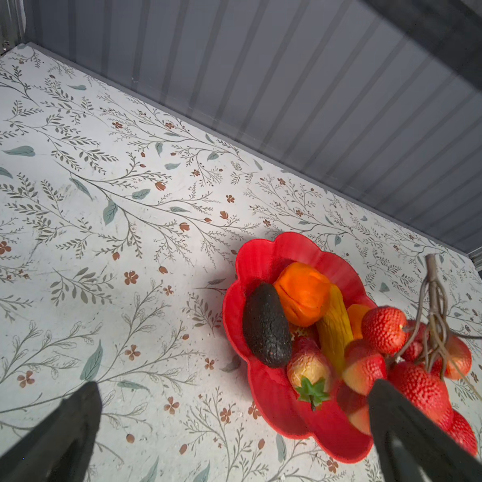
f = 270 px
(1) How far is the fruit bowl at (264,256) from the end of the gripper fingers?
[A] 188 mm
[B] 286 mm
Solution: B
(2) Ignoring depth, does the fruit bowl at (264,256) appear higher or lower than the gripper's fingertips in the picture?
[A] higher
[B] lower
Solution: A
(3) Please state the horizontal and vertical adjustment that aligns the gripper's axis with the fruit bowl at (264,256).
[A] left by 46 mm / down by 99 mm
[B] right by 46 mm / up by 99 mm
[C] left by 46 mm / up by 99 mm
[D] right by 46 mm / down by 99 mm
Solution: D
